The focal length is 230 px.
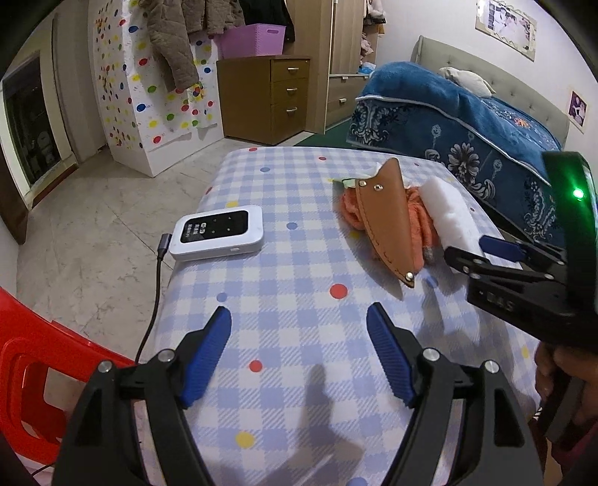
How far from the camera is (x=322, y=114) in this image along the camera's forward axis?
1.395 metres

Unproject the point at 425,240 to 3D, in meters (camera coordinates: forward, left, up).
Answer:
(0.209, -0.130, 0.012)

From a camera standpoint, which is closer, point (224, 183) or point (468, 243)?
point (468, 243)

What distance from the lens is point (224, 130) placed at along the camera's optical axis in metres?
1.432

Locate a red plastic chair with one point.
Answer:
[26,366]

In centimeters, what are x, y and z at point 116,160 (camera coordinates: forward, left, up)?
(133.8, 149.4, 75.2)

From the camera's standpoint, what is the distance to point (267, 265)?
209 millimetres

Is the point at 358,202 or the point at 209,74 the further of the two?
the point at 209,74

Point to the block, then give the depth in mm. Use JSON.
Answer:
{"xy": [449, 217], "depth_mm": 186}

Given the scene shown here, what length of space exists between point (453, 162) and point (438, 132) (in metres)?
0.087

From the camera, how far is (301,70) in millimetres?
1124

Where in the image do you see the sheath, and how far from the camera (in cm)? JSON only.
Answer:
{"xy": [385, 217], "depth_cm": 20.6}

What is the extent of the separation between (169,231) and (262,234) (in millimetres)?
825

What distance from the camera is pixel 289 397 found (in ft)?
0.441

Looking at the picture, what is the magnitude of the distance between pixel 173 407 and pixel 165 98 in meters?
1.431

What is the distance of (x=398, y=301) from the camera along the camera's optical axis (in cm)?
18.6

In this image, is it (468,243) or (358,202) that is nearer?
(468,243)

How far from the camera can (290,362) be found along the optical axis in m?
0.152

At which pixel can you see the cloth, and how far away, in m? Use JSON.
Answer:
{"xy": [419, 221], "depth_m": 0.215}

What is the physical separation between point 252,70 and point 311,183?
1.222 meters

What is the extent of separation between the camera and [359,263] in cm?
21.4
